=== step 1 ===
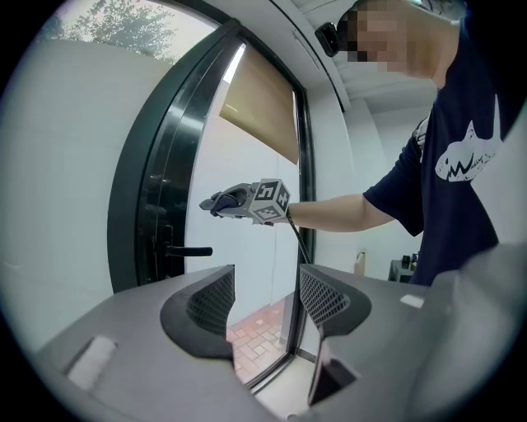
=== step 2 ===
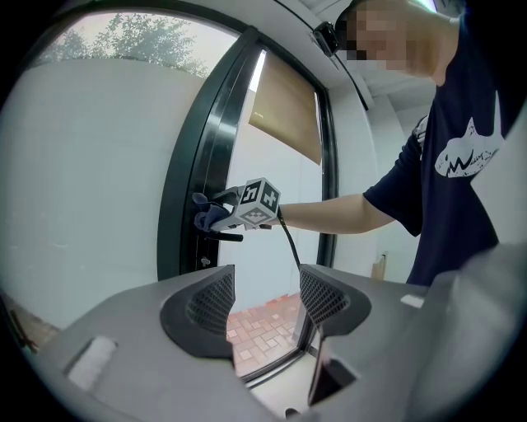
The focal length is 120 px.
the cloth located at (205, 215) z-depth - 31.3 cm
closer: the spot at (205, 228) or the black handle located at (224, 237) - The spot at (205, 228)
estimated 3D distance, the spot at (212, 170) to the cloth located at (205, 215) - 16.0 cm
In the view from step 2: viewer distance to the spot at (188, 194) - 31.7 cm
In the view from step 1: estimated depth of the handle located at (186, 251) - 26.9 cm
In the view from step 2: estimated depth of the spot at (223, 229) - 32.1 cm
